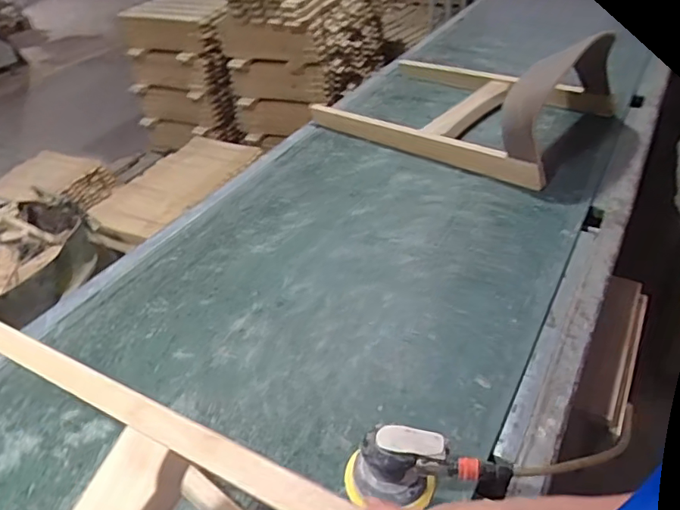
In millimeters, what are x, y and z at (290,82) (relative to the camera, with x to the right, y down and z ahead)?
(-204, -708, 2227)

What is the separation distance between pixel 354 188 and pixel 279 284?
1.251ft

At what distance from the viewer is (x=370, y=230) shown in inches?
47.30

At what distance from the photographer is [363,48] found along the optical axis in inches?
104.35

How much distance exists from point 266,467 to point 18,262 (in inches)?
53.42

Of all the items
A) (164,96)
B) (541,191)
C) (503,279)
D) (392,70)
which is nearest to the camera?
(503,279)

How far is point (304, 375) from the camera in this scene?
0.88 m

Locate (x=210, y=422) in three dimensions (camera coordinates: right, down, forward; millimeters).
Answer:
(-198, 256, 827)

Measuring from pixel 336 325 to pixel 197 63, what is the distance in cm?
170.8

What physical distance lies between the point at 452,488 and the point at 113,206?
1.58m

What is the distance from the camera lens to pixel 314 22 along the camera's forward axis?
211.9 centimetres

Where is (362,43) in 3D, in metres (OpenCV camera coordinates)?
(0.108, -1.027, 2.631)

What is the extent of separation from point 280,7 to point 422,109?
74.7cm

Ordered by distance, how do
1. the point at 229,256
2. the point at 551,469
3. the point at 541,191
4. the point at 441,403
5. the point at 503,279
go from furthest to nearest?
1. the point at 541,191
2. the point at 229,256
3. the point at 503,279
4. the point at 441,403
5. the point at 551,469

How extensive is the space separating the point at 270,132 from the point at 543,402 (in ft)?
6.28

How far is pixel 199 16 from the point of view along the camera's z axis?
2162mm

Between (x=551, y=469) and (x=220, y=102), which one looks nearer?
(x=551, y=469)

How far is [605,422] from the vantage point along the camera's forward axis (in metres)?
0.93

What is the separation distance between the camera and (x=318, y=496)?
0.46 metres

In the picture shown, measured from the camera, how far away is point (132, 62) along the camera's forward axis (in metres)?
2.28

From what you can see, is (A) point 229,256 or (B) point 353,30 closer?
(A) point 229,256

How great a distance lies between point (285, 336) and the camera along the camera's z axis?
0.96 meters
